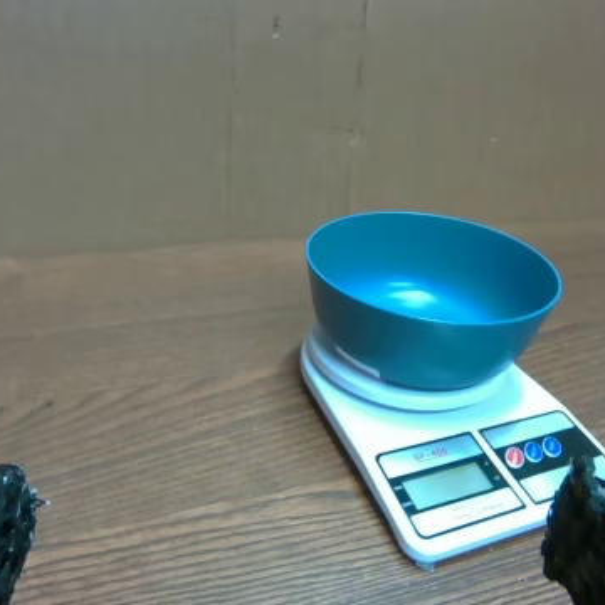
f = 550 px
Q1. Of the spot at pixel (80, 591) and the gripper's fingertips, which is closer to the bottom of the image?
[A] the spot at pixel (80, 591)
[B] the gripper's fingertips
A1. [A]

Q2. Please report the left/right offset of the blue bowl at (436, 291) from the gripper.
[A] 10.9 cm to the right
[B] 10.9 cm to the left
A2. [A]

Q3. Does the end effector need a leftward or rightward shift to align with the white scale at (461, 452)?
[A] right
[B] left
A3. [A]

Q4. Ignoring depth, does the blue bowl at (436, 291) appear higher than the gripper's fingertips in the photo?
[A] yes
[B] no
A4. [A]

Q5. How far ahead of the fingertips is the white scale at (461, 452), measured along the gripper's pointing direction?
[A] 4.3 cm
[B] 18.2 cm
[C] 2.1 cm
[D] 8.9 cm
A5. [B]

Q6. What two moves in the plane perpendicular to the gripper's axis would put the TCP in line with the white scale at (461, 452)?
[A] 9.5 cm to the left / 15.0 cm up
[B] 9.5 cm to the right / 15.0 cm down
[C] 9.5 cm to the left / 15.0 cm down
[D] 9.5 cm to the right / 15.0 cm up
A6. [B]

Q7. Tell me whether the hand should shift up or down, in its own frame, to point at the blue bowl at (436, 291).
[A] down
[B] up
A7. [A]

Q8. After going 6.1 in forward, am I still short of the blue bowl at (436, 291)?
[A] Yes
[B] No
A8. [A]

